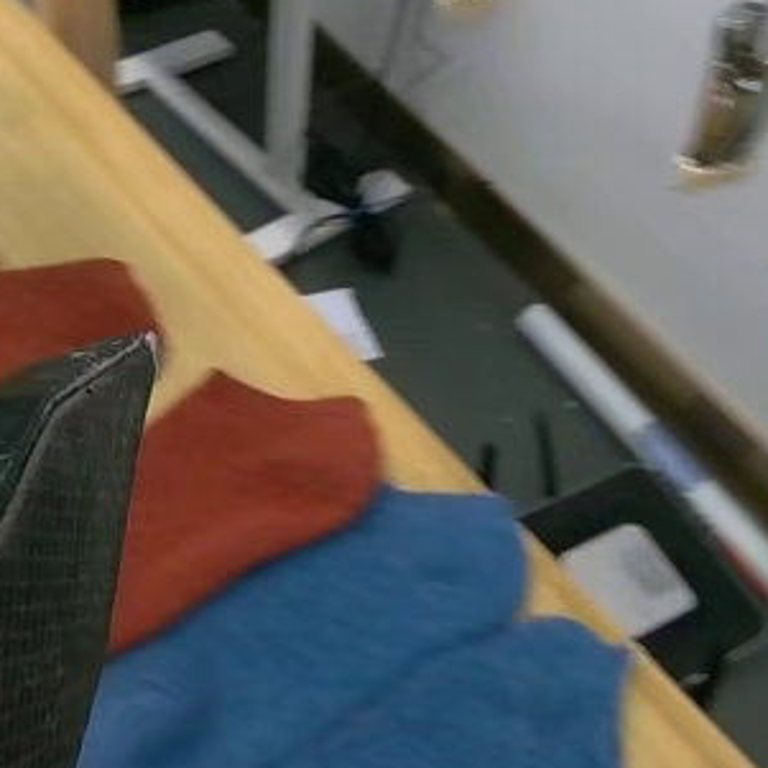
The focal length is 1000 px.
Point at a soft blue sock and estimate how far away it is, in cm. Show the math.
Pixel: (325, 626)
Opposite edges: (245, 581), (332, 722)
Size in pixels = sqrt((332 - 245)^2 + (722 - 581)^2) = 166 px
True size: about 5.7 cm
Depth = focal length * true size / size in pixels = 1000 * 5.7 / 166 = 34.3 cm
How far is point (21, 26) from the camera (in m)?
0.590
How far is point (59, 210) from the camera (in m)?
0.482
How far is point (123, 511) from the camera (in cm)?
9.5
